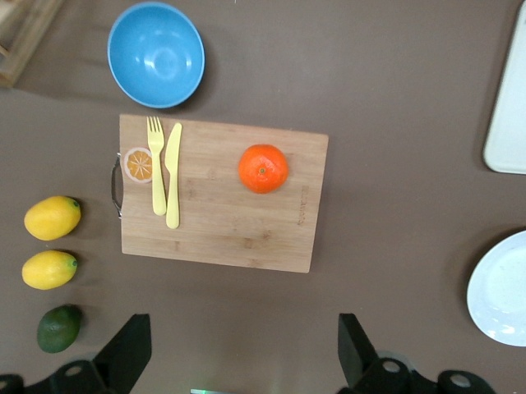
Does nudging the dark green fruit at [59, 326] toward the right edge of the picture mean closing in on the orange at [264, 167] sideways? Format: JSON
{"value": "yes"}
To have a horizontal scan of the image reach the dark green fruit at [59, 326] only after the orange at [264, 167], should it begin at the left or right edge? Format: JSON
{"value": "right"}
